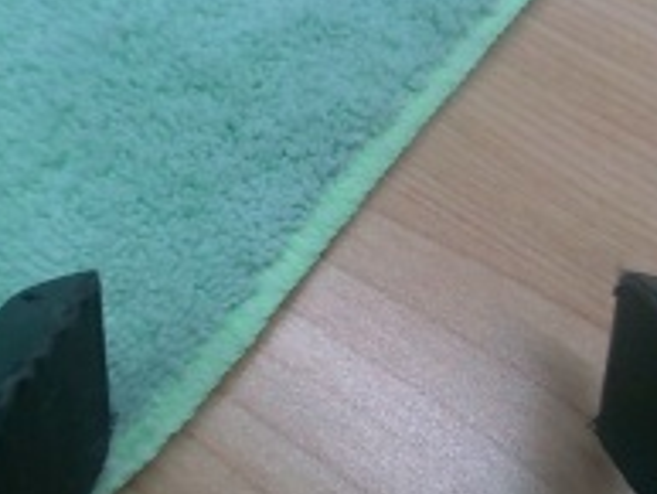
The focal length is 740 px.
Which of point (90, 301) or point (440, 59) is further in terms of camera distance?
point (440, 59)

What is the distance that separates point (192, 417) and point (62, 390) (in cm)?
3.6

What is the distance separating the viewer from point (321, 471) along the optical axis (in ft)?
0.348

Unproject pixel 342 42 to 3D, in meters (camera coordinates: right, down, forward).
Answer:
(0.002, -0.038, 0.141)

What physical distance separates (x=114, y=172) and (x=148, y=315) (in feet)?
0.091

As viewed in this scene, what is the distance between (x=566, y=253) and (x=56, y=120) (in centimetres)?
9.1

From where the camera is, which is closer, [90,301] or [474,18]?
[90,301]

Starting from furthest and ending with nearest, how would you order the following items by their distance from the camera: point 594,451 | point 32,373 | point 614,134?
point 614,134 → point 594,451 → point 32,373

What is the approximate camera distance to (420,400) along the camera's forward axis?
11.1 centimetres

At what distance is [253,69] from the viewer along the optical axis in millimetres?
138

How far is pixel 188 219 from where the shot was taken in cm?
12.3

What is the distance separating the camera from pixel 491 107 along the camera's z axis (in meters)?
0.135

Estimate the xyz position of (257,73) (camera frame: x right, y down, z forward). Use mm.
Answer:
(-13, -32, 137)

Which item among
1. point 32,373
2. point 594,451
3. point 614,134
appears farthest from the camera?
point 614,134

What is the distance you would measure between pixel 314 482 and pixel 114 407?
3.2cm

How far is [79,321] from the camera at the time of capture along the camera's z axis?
3.21 inches

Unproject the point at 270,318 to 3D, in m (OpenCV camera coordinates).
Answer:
(-0.009, 0.011, 0.116)

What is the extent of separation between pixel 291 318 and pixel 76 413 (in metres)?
0.043

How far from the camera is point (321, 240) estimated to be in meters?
0.122

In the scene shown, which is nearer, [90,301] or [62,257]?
[90,301]

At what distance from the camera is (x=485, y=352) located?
0.377ft

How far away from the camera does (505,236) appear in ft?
0.406

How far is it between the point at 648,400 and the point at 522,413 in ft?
0.095
